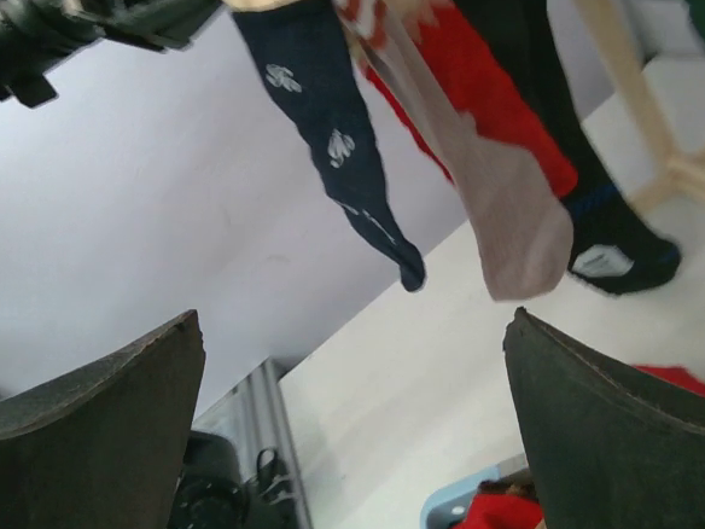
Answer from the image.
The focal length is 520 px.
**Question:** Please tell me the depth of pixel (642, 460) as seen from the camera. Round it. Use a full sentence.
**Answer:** Measured from the camera, pixel (642, 460) is 8 centimeters away.

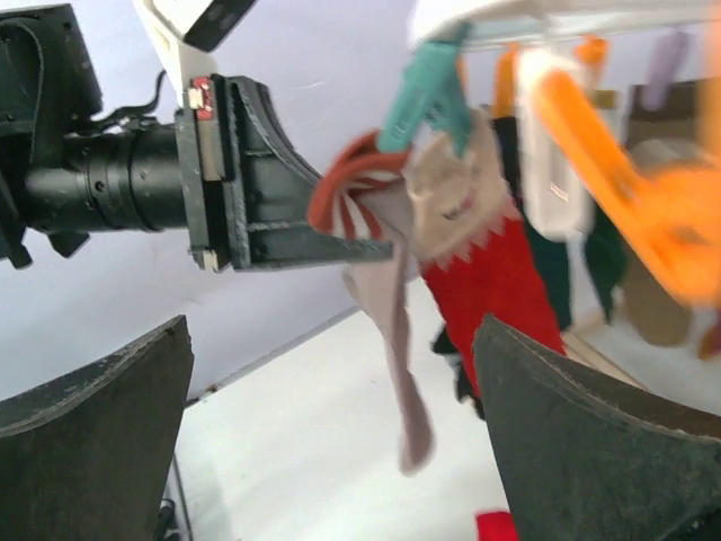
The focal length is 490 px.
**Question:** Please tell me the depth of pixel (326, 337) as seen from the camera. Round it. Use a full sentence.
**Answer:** Measured from the camera, pixel (326, 337) is 74 centimeters away.

